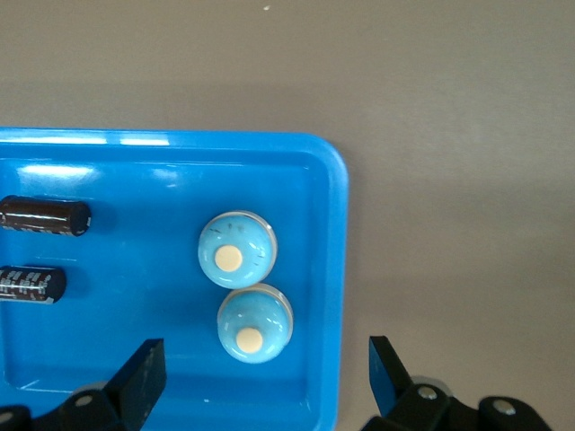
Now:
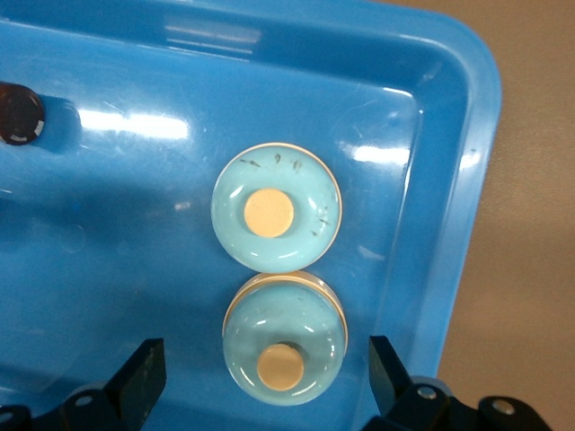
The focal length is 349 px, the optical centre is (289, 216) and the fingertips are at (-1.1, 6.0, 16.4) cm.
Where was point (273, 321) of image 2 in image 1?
[242, 315]
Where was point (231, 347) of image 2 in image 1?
[221, 331]
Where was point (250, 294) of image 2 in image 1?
[229, 301]
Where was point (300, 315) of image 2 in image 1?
[257, 310]
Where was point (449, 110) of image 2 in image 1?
[322, 182]
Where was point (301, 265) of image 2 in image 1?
[253, 282]
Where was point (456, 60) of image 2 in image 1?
[318, 158]
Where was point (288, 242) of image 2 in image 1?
[243, 271]
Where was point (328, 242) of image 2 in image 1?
[268, 266]
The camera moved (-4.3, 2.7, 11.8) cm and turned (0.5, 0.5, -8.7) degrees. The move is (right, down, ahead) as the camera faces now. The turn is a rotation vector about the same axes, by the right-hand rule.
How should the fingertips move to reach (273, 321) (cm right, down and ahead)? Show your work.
Same point in image 1: (242, 315)
Lens distortion: small
Corrected for the turn = (242, 315) rotated by (-0.5, -0.5, 8.7) degrees = (224, 310)
Disparity in x = 224 − 273 = -49 px
Pixels from centre = 224 − 289 = -65 px
Depth = (focal length × move right − pixels from centre × move ahead) ÷ disparity = (349 × (-4.3) − (-65) × 11.8) ÷ (-49) = (-1500.7 − (-767)) ÷ (-49) = -733.7 ÷ (-49) = 15.0 cm
Right of the camera = (x − centre x) × depth ÷ focal length = (273 − 289) × 15.0 ÷ 349 = -0.7 cm
Down from the camera = (y − centre y) × depth ÷ focal length = (321 − 216) × 15.0 ÷ 349 = 4.5 cm
Offset = (right, down, depth) − fingertips = (-0.7, 4.5, 15.0) − (-1.1, 6.0, 16.4) = (0.4, -1.5, -1.4) cm
Between the fingers? maybe
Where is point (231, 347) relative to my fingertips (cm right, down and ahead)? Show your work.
Same point in image 1: (221, 331)
Lens distortion: small
Corrected for the turn = (221, 331) rotated by (-0.5, -0.5, 8.7) degrees = (201, 323)
Disparity in x = 201 − 231 = -30 px
Pixels from centre = 201 − 289 = -88 px
Depth = (focal length × move right − pixels from centre × move ahead) ÷ disparity = (349 × (-4.3) − (-88) × 11.8) ÷ (-30) = (-1500.7 − (-1038.4)) ÷ (-30) = -462.3 ÷ (-30) = 15.4 cm
Right of the camera = (x − centre x) × depth ÷ focal length = (231 − 289) × 15.4 ÷ 349 = -2.6 cm
Down from the camera = (y − centre y) × depth ÷ focal length = (347 − 216) × 15.4 ÷ 349 = 5.8 cm
Offset = (right, down, depth) − fingertips = (-2.6, 5.8, 15.4) − (-1.1, 6.0, 16.4) = (-1.5, -0.2, -1.0) cm
Between the fingers? yes
